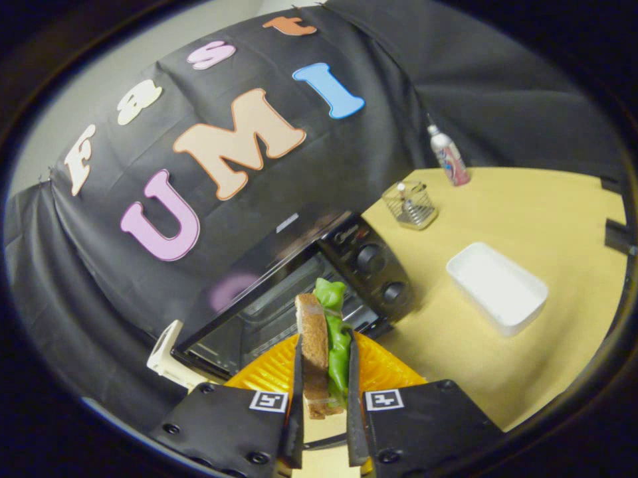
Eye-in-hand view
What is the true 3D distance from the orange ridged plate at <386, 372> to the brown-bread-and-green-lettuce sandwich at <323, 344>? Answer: 0.039 metres.
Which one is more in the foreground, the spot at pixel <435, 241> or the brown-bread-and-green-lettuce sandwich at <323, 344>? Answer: The brown-bread-and-green-lettuce sandwich at <323, 344>.
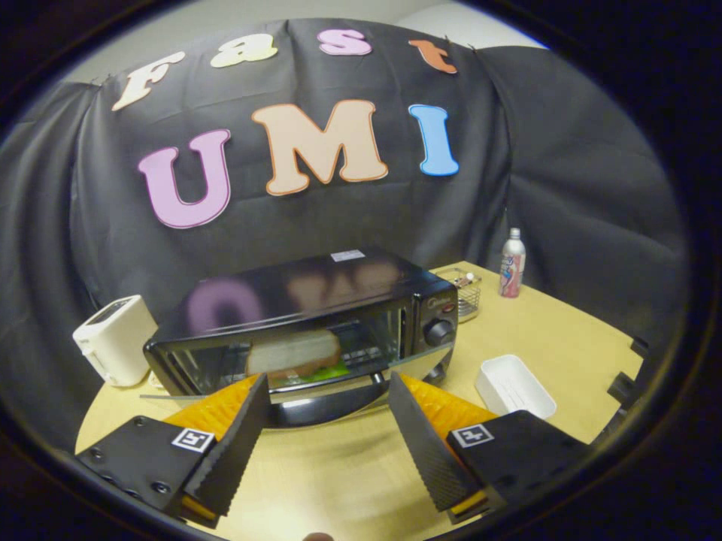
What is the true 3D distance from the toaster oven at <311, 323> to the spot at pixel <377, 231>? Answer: 0.600 metres.
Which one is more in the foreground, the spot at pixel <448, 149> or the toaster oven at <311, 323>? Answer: The toaster oven at <311, 323>.
